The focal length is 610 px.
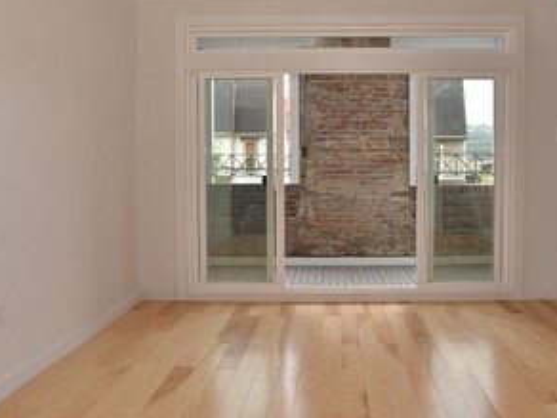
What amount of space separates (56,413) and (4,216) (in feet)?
3.30

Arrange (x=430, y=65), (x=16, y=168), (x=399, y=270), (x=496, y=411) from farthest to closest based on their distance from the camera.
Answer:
(x=399, y=270), (x=430, y=65), (x=16, y=168), (x=496, y=411)

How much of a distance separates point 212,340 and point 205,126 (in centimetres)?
198

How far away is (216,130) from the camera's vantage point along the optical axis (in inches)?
211

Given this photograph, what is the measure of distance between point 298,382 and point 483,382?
985mm

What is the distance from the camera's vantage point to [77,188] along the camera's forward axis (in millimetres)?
4127

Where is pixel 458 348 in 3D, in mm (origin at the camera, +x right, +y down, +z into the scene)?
(1151, 878, 3840)

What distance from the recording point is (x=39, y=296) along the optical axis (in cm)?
364

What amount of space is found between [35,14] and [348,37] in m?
2.59

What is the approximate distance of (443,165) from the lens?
517 centimetres

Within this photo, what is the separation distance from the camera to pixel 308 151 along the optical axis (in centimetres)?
743

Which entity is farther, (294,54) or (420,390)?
(294,54)

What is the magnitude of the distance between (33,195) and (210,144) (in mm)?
2049

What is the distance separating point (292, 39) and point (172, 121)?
4.10 feet

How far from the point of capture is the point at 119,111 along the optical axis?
192 inches

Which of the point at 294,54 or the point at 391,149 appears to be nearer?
the point at 294,54

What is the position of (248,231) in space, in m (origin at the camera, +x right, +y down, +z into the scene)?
(-0.24, 0.19, 5.42)

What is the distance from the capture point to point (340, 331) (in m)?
4.33

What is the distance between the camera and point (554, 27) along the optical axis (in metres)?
4.91

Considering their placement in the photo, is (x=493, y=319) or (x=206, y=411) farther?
(x=493, y=319)

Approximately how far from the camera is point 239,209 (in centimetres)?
540

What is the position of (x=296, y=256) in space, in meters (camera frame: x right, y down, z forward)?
(0.24, 0.57, 7.52)

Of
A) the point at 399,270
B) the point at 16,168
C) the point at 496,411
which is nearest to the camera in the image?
the point at 496,411
